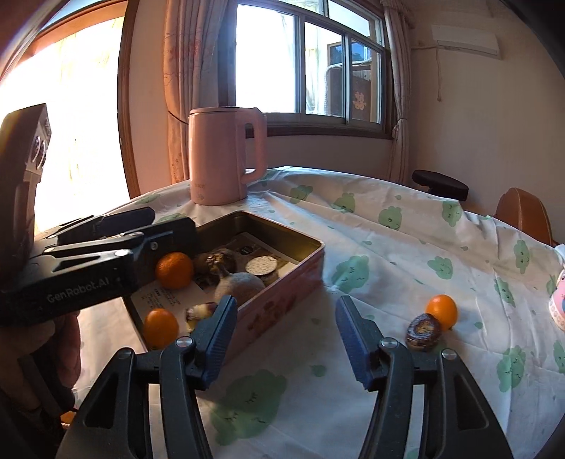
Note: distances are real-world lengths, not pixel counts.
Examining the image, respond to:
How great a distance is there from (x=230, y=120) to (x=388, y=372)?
1.490ft

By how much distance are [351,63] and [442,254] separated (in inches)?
74.49

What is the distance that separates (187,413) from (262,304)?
4.94 inches

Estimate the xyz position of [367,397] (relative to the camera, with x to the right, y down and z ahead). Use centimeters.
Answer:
(6.2, 11.7, 12.4)

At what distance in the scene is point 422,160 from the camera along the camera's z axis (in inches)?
76.65

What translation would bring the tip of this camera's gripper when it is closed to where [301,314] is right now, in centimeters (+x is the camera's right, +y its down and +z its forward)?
(1.5, 3.2, 7.4)

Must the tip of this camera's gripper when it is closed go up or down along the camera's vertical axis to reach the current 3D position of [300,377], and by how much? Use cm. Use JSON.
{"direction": "down", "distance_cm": 6.8}

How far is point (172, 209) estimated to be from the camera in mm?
440

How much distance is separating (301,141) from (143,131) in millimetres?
991

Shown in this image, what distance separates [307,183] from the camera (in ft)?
1.467

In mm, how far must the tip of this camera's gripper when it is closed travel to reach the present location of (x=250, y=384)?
76

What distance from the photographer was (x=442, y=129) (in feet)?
5.301

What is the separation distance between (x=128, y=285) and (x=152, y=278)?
0.184m

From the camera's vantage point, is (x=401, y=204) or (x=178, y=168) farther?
(x=178, y=168)

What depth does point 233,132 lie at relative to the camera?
0.394 meters

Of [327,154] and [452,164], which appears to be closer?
[327,154]

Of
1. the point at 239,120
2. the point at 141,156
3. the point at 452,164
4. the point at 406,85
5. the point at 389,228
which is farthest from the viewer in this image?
the point at 452,164

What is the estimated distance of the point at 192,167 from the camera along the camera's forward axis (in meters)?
0.428

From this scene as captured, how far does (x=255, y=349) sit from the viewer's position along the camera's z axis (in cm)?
16.9

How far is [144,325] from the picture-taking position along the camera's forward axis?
5.96 inches

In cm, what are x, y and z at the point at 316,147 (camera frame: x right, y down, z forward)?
(23.2, -69.1, 144.5)

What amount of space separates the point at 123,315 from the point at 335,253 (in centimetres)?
28.0

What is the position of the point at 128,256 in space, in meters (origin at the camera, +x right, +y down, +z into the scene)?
(-0.069, 0.006, 0.077)

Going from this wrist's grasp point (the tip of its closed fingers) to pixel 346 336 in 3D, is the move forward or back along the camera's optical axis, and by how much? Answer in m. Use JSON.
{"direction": "back", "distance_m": 0.034}

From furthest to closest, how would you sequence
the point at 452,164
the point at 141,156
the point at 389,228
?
1. the point at 452,164
2. the point at 141,156
3. the point at 389,228

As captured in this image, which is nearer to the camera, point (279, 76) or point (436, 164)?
point (279, 76)

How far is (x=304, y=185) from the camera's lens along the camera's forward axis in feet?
1.472
